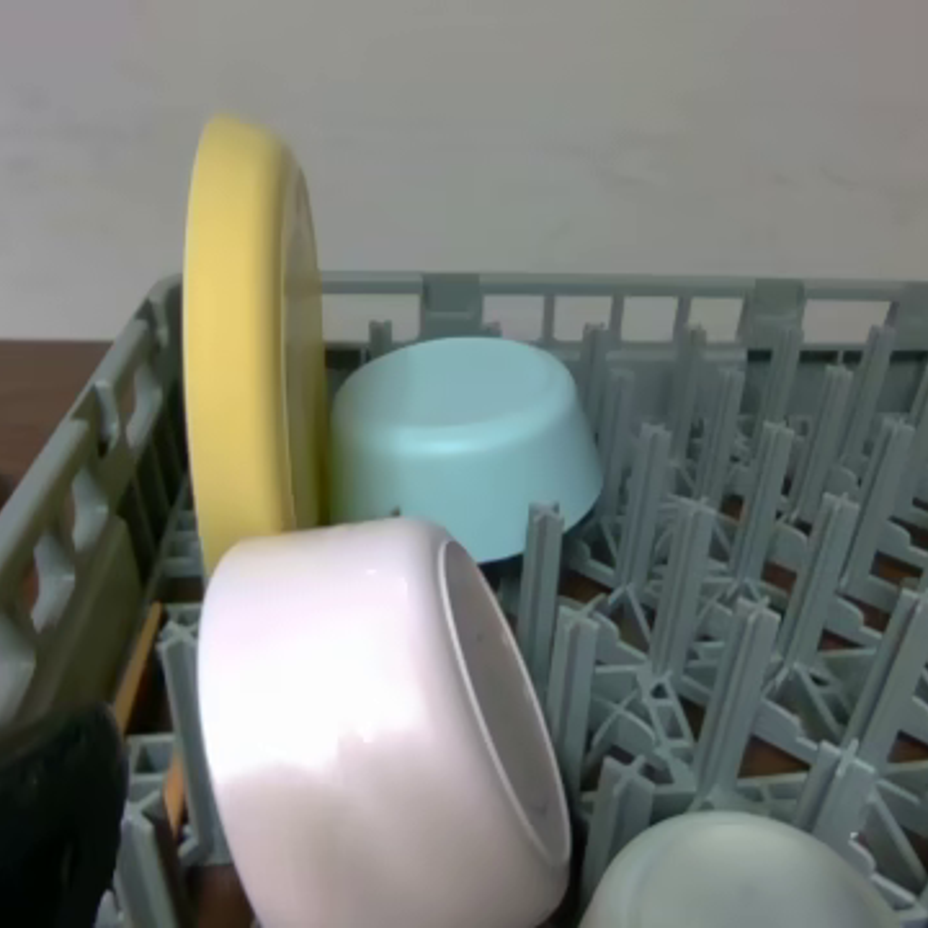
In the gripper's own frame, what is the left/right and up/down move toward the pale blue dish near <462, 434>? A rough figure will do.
Left 2 centimeters, down 5 centimeters
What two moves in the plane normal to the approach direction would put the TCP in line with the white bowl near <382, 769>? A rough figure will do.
Left 3 centimeters, down 5 centimeters
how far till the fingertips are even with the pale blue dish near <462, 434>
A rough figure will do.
About 20 centimeters
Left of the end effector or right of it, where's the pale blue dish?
Left
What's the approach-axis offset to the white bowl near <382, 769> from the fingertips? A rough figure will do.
About 5 centimeters
